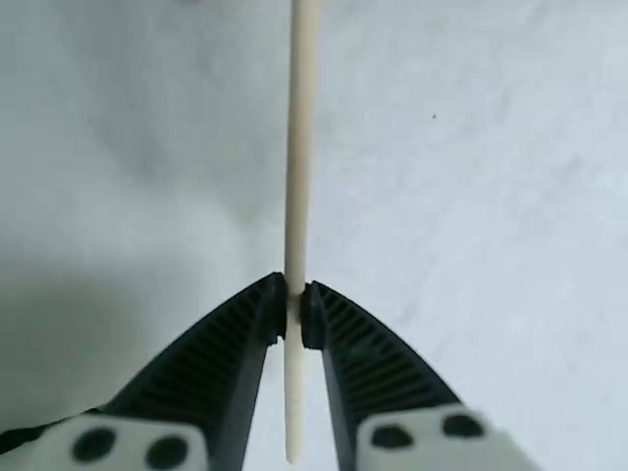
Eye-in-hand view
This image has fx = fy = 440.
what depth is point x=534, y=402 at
around 19.7 centimeters
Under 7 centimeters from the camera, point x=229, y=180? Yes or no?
no
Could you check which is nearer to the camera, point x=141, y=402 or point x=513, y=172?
point x=141, y=402
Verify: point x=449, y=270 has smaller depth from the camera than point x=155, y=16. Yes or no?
no
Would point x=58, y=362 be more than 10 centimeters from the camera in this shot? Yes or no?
yes
